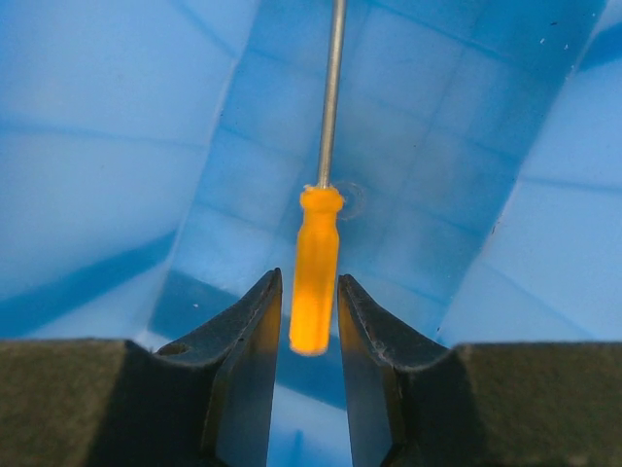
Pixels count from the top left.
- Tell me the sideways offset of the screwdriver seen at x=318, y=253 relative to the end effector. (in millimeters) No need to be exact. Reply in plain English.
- The horizontal offset in the image from the tool tip to the screwdriver seen at x=318, y=253 is 4 millimetres to the right.
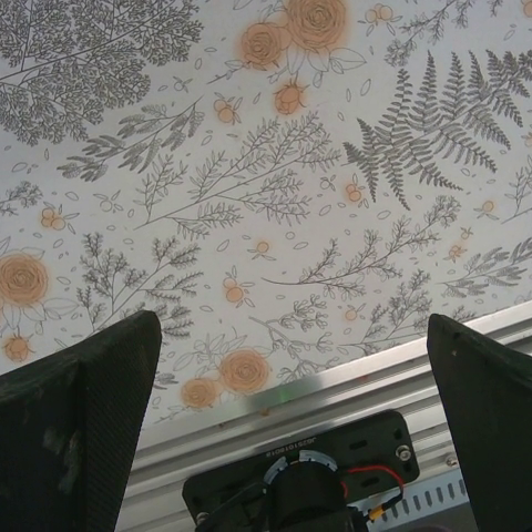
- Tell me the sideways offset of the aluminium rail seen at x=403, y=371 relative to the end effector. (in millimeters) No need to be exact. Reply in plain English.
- The horizontal offset in the image from the tool tip to the aluminium rail seen at x=403, y=371 is 97 millimetres to the right.
